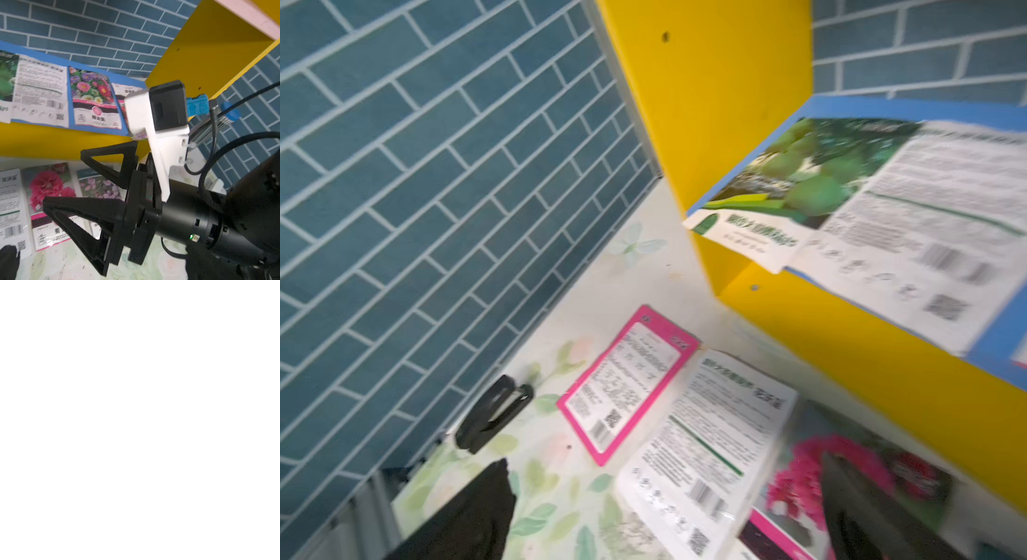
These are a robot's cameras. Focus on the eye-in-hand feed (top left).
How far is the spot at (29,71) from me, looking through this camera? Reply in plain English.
The spot at (29,71) appears at a camera distance of 34.0 centimetres.

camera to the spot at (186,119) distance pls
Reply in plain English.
Along the camera's viewing axis, the spot at (186,119) is 15.6 centimetres out.

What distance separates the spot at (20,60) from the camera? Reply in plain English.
In camera coordinates, the spot at (20,60) has a depth of 34.1 centimetres.

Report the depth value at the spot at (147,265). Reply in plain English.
Measured from the camera, the spot at (147,265) is 43.3 centimetres away.

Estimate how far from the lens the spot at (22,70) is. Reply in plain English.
The picture puts the spot at (22,70) at a depth of 33.1 centimetres.

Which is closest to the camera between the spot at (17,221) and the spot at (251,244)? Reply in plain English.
From the camera's viewpoint, the closer of the spot at (17,221) and the spot at (251,244) is the spot at (251,244).

